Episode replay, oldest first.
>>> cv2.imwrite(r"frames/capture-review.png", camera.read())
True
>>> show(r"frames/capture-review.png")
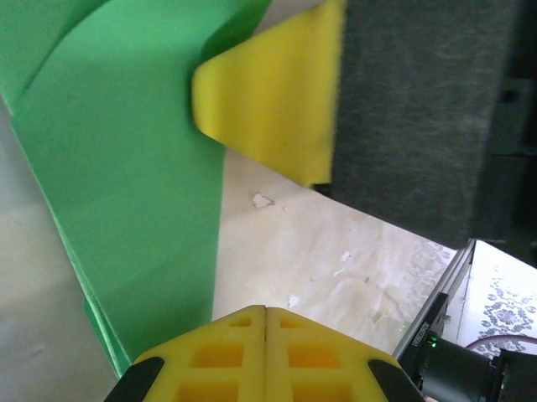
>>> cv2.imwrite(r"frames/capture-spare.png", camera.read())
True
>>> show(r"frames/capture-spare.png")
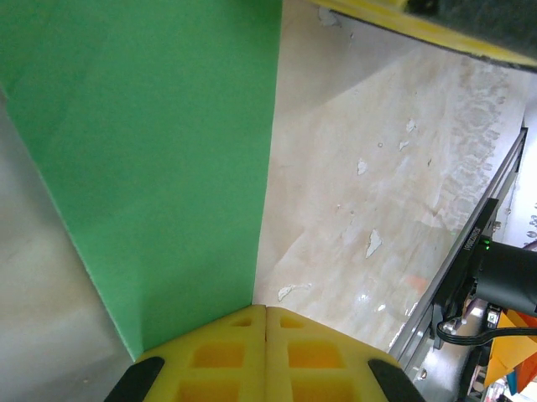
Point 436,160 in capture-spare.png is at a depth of 20 cm.
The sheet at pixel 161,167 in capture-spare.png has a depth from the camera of 6 cm.
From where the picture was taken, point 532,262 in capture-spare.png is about 31 cm away.
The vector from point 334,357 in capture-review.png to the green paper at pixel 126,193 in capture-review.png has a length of 6 cm.
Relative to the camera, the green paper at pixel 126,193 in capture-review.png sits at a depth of 8 cm.
